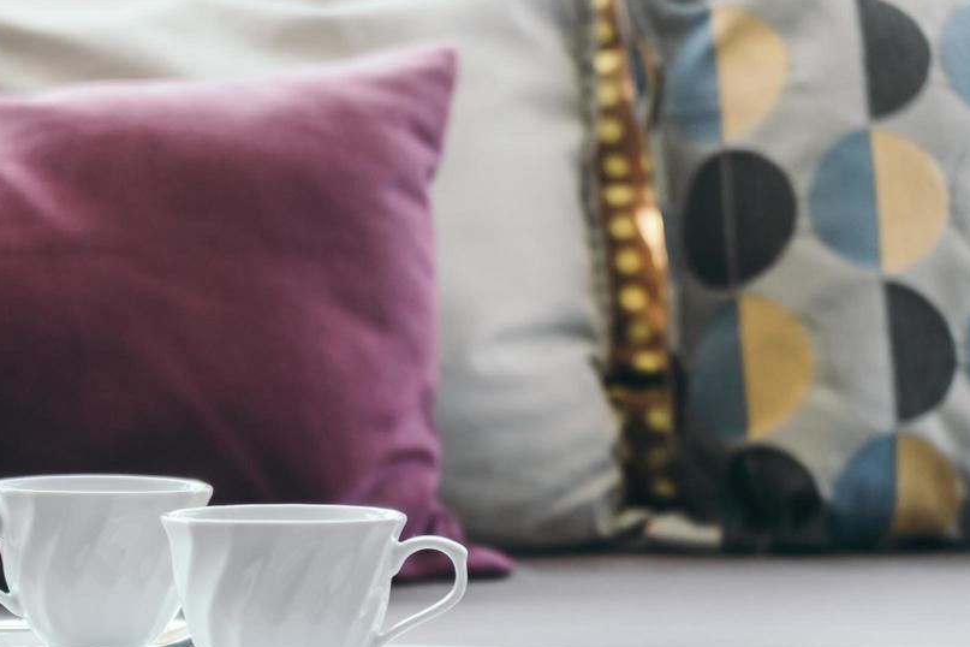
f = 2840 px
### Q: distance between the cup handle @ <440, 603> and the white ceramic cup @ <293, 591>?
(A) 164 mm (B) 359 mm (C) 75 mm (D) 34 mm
(C)

